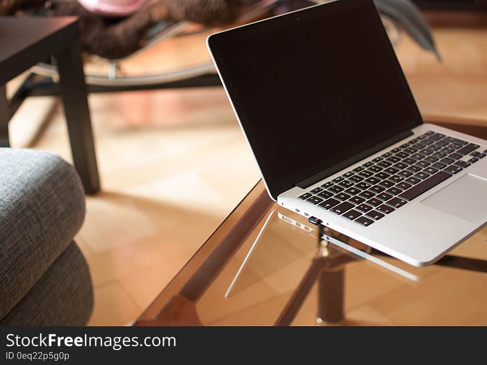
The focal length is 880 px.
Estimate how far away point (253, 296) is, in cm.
105.9
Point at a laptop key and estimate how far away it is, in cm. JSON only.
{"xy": [424, 185], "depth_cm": 121.6}
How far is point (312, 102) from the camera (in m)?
1.265
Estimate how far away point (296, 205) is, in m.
1.172
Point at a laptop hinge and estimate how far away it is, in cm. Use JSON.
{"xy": [351, 160], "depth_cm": 127.2}
